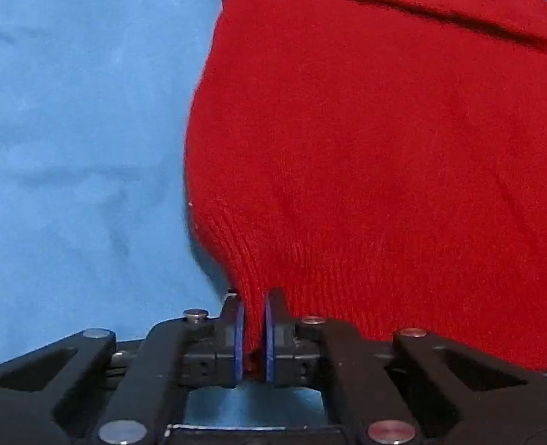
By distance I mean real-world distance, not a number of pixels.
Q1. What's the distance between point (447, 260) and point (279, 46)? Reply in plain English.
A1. The 3D distance between point (447, 260) and point (279, 46) comes to 169 millimeters.

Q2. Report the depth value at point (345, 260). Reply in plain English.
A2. Looking through the camera, point (345, 260) is about 186 millimeters away.

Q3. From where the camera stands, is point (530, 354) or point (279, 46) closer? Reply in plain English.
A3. Of point (530, 354) and point (279, 46), the camera is closer to point (530, 354).

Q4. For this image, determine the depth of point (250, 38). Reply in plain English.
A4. The range from the camera to point (250, 38) is 275 millimeters.

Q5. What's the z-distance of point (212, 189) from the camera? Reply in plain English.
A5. The depth of point (212, 189) is 188 millimeters.

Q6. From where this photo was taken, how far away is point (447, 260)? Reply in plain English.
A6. As far as I can tell, point (447, 260) is 195 millimeters from the camera.

